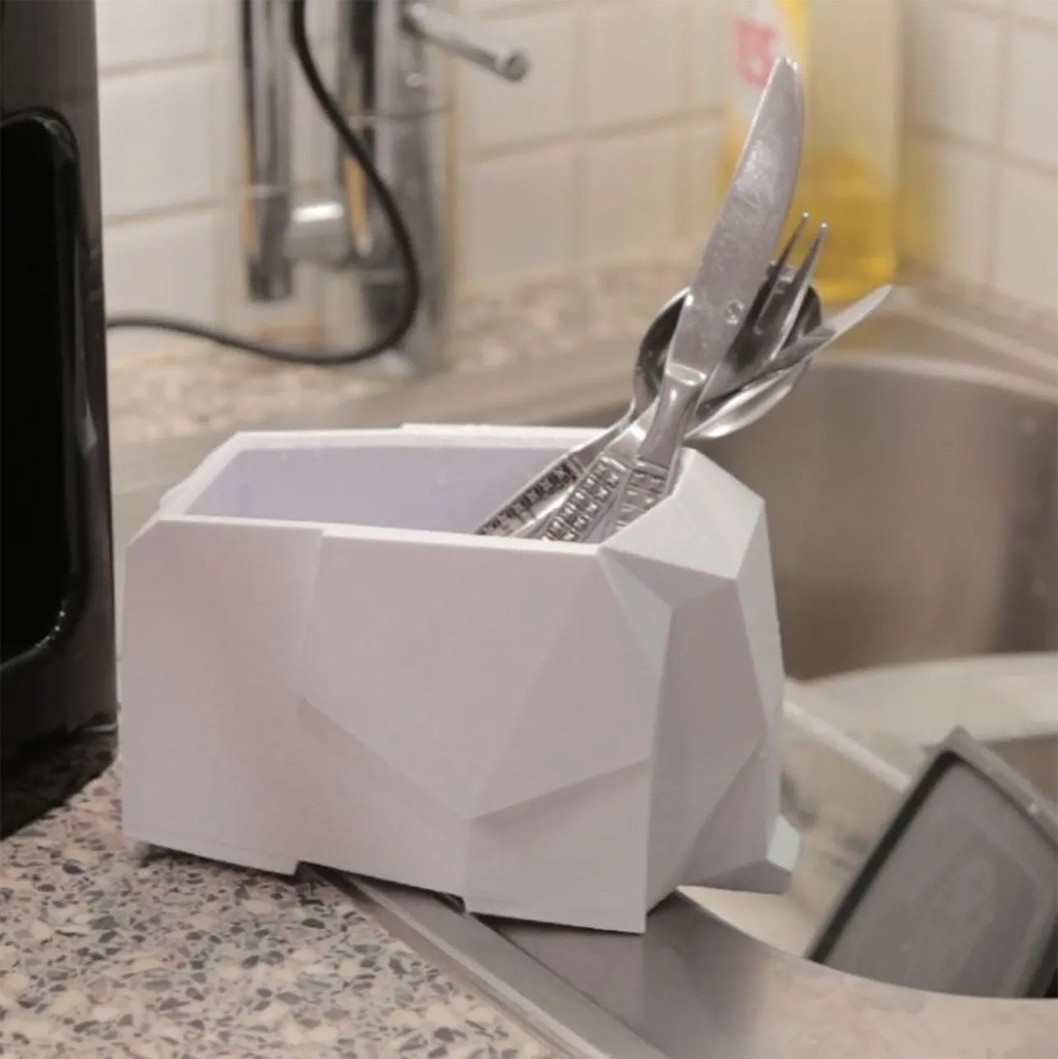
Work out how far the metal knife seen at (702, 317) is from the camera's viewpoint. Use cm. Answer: It's 86.1 cm away.
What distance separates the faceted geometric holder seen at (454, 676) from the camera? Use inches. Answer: The camera is 32.8 in from the faceted geometric holder seen at (454, 676).
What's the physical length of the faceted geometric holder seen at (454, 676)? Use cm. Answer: close to 18.5 cm
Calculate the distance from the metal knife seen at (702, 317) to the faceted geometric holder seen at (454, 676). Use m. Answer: I'd say 0.125 m.
